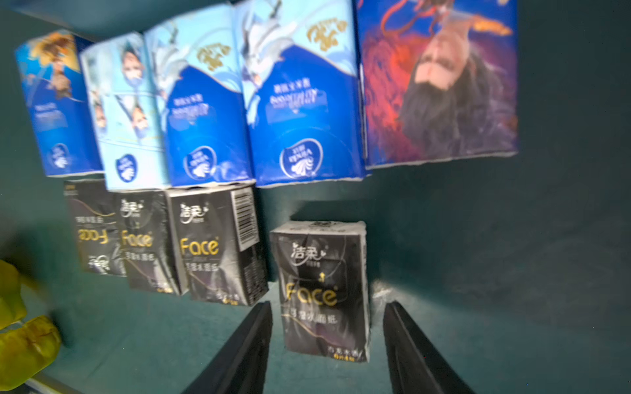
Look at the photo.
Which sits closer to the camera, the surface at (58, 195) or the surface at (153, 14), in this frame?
surface at (153, 14)

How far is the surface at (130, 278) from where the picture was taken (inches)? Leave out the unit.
6

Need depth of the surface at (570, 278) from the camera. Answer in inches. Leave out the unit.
4

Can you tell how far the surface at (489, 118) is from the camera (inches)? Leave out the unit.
3

